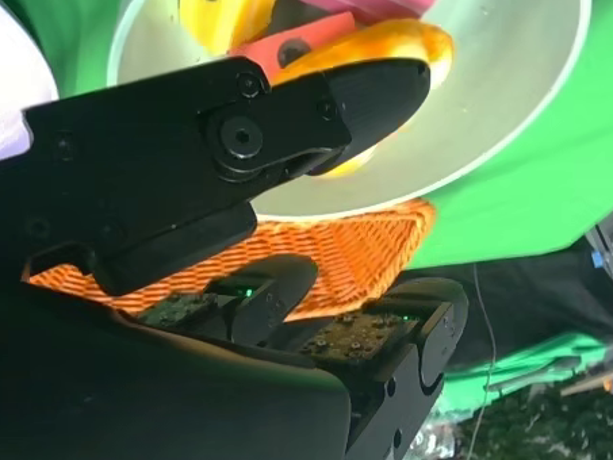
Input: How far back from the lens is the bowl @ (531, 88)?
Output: 25.4 centimetres
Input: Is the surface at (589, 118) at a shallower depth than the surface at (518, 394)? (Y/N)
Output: Y
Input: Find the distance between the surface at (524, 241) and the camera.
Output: 64.0 centimetres
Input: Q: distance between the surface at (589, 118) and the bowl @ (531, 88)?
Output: 21.7 centimetres
